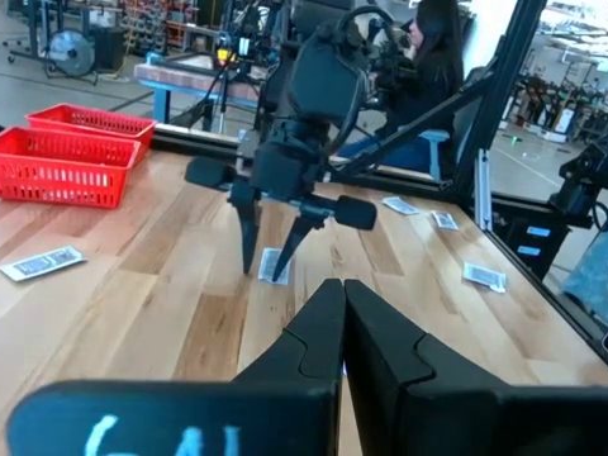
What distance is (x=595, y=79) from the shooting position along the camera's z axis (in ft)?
11.159

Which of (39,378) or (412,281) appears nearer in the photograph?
(39,378)

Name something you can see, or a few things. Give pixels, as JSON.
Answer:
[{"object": "packet", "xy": [272, 265]}]

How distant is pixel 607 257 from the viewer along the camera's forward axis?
1.649 metres

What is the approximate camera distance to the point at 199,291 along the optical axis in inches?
15.41

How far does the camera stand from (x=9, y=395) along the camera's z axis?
0.255 metres

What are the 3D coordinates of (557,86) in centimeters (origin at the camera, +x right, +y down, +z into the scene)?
(227.5, -126.6, 361.7)

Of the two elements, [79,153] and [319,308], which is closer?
[319,308]

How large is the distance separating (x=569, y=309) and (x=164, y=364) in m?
0.475

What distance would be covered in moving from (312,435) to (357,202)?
0.363 meters

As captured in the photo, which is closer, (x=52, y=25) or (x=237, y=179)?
(x=237, y=179)

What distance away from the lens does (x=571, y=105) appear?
3.540 m

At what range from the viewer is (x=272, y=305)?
0.396 meters

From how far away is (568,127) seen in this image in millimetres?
3577

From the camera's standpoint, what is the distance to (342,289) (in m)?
0.098

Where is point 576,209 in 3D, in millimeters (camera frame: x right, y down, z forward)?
(525, -35, 774)

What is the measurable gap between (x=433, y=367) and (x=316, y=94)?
11.41 inches

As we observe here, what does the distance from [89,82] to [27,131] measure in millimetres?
3977
